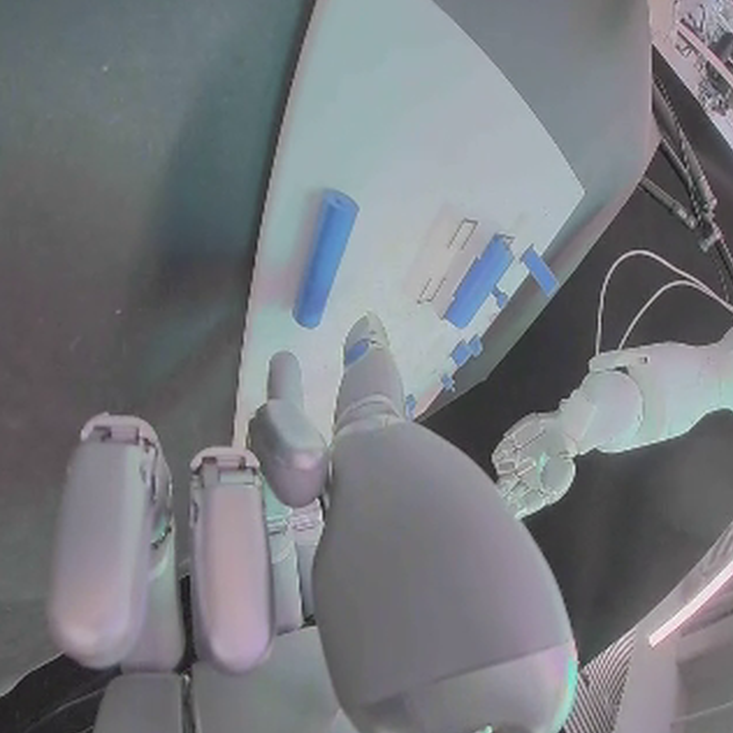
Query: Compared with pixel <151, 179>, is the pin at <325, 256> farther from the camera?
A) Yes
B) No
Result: A
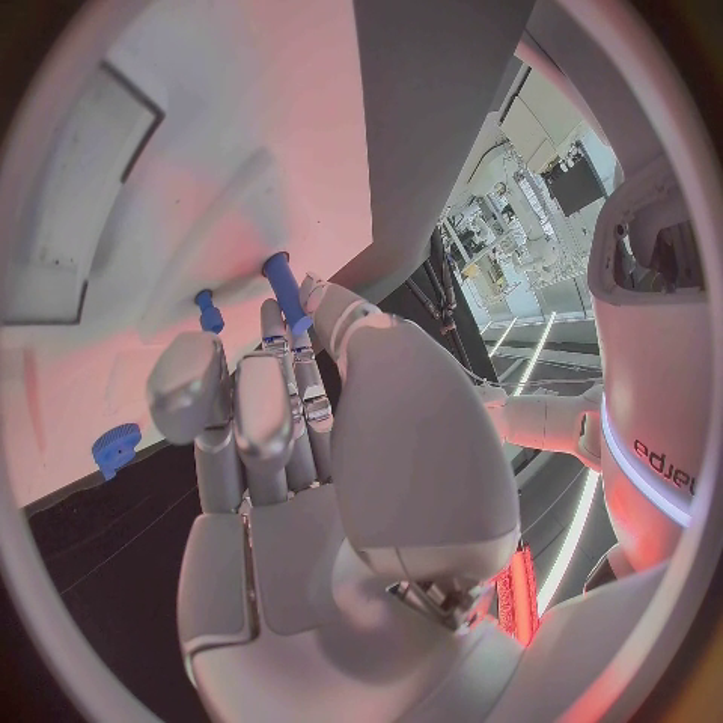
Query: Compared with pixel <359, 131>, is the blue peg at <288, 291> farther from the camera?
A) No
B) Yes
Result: B
